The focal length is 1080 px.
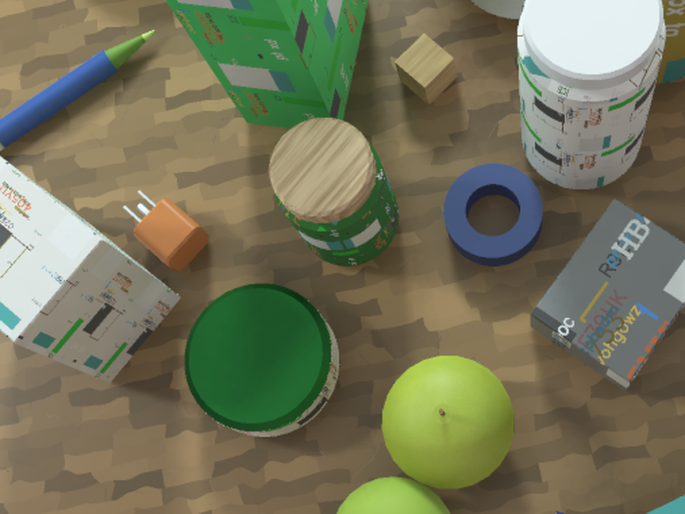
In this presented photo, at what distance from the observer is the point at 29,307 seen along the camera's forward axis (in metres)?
0.546

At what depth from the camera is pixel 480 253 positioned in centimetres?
62.1

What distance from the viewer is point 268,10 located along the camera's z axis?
52.9 centimetres

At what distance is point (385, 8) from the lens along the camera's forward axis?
696 mm

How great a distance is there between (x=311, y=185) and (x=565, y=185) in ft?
0.532

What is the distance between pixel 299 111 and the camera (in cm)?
65.2

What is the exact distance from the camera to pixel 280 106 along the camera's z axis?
0.650 m

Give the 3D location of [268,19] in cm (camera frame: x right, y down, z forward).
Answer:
(-3.6, -11.7, 53.9)

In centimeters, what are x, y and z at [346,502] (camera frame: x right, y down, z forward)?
(0.2, 12.9, 57.1)

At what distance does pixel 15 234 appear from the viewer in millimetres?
558

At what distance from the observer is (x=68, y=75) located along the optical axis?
705 millimetres

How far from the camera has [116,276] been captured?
584 mm

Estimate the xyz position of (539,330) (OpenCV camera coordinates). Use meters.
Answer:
(0.113, 0.042, 0.616)
